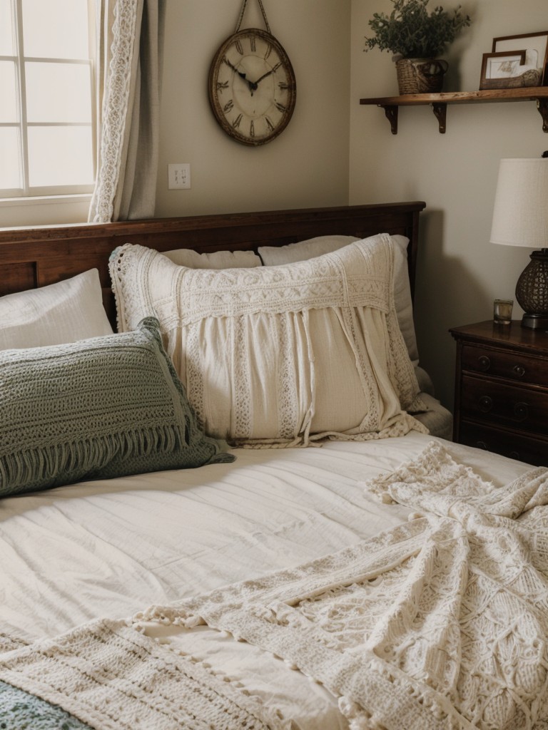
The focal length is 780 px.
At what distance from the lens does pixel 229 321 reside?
2.16 meters

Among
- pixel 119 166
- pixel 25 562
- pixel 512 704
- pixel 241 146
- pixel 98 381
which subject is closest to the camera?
pixel 512 704

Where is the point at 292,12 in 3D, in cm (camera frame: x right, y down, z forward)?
(7, -132, 293)

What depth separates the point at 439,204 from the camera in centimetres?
305

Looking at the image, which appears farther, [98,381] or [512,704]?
[98,381]

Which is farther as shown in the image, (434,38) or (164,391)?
(434,38)

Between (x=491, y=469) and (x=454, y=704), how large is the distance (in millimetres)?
880

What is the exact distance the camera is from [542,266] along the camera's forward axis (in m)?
2.59

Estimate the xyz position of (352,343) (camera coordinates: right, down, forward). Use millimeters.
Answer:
(225, -60, 2227)

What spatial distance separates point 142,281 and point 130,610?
113 cm

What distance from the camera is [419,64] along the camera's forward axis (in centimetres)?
277

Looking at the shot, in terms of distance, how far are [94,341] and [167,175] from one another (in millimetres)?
935

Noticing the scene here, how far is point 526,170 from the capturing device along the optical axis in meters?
2.46

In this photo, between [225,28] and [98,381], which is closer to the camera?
[98,381]

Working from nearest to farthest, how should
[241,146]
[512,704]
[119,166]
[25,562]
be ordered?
[512,704] → [25,562] → [119,166] → [241,146]

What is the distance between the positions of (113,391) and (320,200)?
161cm

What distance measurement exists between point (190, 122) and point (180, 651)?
197cm

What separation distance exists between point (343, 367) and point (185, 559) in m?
0.85

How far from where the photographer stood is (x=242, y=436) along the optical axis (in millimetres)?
2141

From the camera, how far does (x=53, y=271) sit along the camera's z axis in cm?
226

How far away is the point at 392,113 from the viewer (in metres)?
3.06

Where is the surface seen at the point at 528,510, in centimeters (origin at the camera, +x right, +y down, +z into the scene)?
(56, 32, 172)

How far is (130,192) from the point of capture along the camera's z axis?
2455mm
